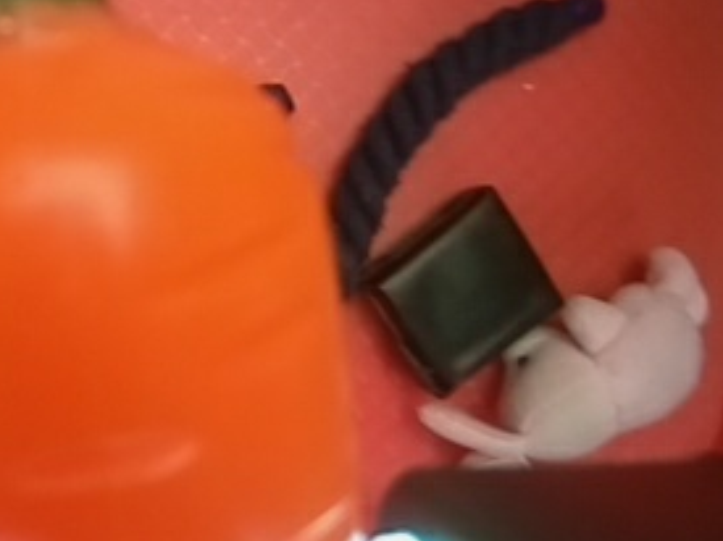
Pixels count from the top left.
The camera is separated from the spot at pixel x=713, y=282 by 30 centimetres.
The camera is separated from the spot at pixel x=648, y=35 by 28 centimetres.
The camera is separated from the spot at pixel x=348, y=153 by 26 centimetres.
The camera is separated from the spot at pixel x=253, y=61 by 25 centimetres.
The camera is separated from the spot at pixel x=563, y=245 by 28 centimetres.
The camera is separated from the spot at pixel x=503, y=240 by 26 centimetres.
